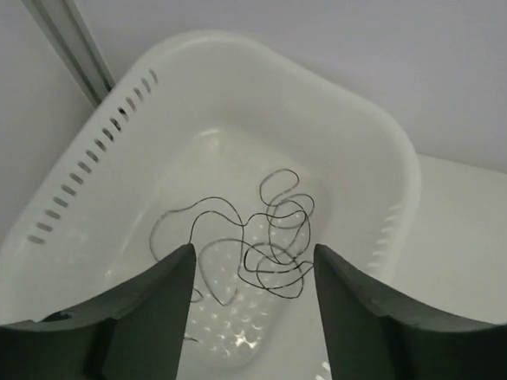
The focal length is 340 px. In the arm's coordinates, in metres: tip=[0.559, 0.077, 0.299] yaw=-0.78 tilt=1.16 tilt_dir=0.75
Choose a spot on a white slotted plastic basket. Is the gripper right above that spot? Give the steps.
White slotted plastic basket: at (211, 112)
Where the gripper would land: (223, 286)
Gap right in the image ≈ -0.020 m
Gap up in the image ≈ 0.212 m
Image right, in the arm's axes = (cos(yaw), sin(yaw)) = (cos(-0.78), sin(-0.78)) = (0.711, -0.703)
Image up, in the arm's axes = (-sin(yaw), cos(yaw)) = (0.703, 0.711)
Move = gap right * image right + gap up * image up = -0.020 * (0.711, -0.703) + 0.212 * (0.703, 0.711) = (0.135, 0.165) m
Target = tip + move = (0.559, 0.077) + (0.135, 0.165) = (0.694, 0.242) m
Length of the move = sqrt(0.135^2 + 0.165^2) = 0.213 m
Lined up (within 0.02 m)? 0.213 >= 0.02, so no
